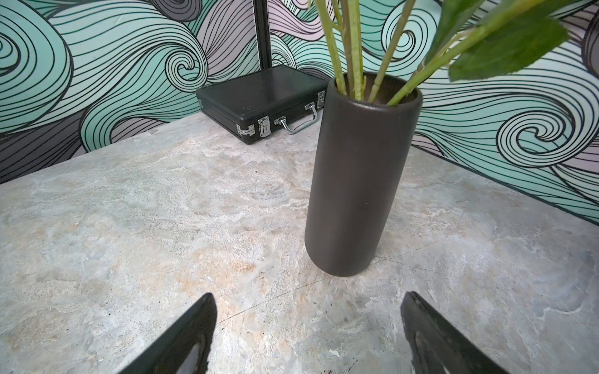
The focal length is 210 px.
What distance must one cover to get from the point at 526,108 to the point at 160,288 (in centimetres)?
64.0

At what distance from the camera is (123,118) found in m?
0.52

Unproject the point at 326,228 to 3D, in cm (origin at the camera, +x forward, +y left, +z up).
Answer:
(22.9, -2.4, -4.4)

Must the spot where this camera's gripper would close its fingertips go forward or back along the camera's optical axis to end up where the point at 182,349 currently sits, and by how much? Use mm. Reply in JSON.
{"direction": "back", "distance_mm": 23}

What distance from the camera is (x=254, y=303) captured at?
254 mm

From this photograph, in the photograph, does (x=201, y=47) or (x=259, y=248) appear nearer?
(x=259, y=248)

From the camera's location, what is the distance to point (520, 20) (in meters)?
0.09

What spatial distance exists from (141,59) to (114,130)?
0.17 metres

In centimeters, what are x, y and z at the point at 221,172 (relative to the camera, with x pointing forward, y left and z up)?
(41.5, 16.4, 2.3)

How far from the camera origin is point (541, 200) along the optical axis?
1.356 ft

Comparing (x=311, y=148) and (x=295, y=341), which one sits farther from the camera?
(x=311, y=148)

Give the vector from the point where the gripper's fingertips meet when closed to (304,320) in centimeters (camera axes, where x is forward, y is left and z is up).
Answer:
(14.9, 0.1, -9.6)

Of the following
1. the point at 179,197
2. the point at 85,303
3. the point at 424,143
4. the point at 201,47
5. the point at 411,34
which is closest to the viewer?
the point at 85,303

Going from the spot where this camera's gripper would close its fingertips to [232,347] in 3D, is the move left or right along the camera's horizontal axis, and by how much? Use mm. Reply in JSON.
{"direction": "left", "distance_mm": 77}

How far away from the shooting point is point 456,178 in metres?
0.42

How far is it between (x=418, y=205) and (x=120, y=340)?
0.45m

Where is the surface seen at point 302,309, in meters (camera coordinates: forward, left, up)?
(0.252, 0.003, -0.139)

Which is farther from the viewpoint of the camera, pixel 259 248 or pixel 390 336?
pixel 259 248

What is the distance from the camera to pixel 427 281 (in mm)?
283

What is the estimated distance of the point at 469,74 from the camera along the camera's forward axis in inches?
4.51

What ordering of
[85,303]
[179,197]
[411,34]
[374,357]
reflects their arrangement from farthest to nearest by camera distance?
1. [411,34]
2. [179,197]
3. [85,303]
4. [374,357]

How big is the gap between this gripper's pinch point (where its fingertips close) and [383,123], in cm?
11.8

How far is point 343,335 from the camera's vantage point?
23.6 centimetres

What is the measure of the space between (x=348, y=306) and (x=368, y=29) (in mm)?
533

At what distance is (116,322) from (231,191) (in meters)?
0.21

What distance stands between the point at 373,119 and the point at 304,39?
23.19 inches

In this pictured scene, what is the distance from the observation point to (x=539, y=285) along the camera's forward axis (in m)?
0.29
